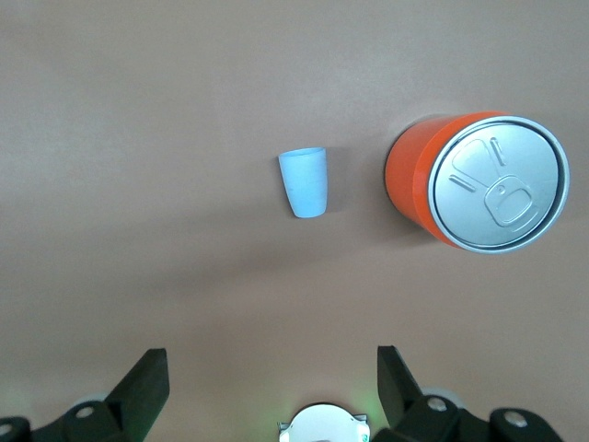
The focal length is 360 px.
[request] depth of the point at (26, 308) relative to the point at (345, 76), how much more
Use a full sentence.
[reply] The depth of the point at (26, 308) exceeds that of the point at (345, 76) by 11.5 cm.
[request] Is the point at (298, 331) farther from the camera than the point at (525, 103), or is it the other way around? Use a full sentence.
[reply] Depth comparison of the point at (298, 331) and the point at (525, 103): the farther is the point at (298, 331).
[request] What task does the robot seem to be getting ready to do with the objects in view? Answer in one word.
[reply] Grasping
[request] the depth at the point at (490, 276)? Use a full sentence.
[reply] In this image, the depth of the point at (490, 276) is roughly 65.2 cm.
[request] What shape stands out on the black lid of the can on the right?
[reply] The lid is silvery grey, not black, and it has the shape of a pull tab on it.
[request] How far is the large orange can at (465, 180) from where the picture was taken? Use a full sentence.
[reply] Relative to the camera, the large orange can at (465, 180) sits at a depth of 42.0 cm.
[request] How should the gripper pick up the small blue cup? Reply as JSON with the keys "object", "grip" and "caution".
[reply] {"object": "small blue cup", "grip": "close the two fingers gently around its sides", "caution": "avoid squeezing hard or bumping the nearby can"}
